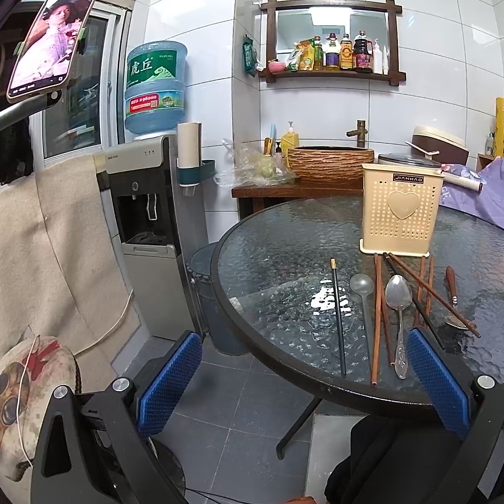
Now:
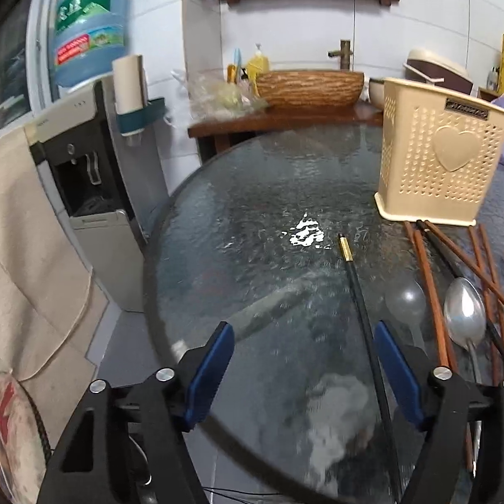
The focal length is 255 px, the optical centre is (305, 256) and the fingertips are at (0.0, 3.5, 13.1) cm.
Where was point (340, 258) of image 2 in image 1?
[330, 269]
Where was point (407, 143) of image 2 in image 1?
[372, 203]
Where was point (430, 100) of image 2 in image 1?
[384, 176]
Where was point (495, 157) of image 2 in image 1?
[435, 207]
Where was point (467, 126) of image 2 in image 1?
[409, 189]
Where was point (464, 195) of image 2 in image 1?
[415, 235]
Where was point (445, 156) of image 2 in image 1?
[396, 210]
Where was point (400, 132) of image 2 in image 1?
[367, 198]
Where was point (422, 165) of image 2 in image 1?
[382, 217]
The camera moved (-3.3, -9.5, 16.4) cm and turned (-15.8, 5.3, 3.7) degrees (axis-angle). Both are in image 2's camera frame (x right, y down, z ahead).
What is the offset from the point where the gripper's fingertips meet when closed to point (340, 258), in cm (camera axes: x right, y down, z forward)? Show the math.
In image 1: (330, 269)
Lens distortion: small
With the camera's turn undone = (330, 269) rotated by (15.8, -5.3, -3.7) degrees = (305, 197)
Disparity in y = 197 - 258 = -61 px
Pixels from centre = 197 - 256 = -59 px
Depth = (focal length × move down - pixels from centre × move ahead) / disparity = (255 × (-9.5) - (-59) × 16.4) / (-61) = (-2422.5 - (-967.6)) / (-61) = -1454.9 / (-61) = 23.9 cm
Right of the camera = (x - centre x) × depth / focal length = (340 - 305) × 23.9 / 255 = 3.3 cm
Down from the camera = (y - centre y) × depth / focal length = (258 - 256) × 23.9 / 255 = 0.2 cm
From the fingertips = (right, down, depth) - fingertips = (3.3, 0.2, 23.9) - (0.0, 3.5, 13.1) = (3.3, -3.3, 10.8) cm
Between the fingers? no
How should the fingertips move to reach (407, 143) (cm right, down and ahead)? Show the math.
In image 1: (372, 203)
Lens distortion: too large to triangulate
Depth by eye ≈ 21.4 cm
Right of the camera ≈ 9.9 cm
Down from the camera ≈ -11.0 cm
From the fingertips = (right, down, depth) - fingertips = (9.9, -11.0, 21.4) - (0.0, 3.5, 13.1) = (9.9, -14.5, 8.3) cm
Between the fingers? no
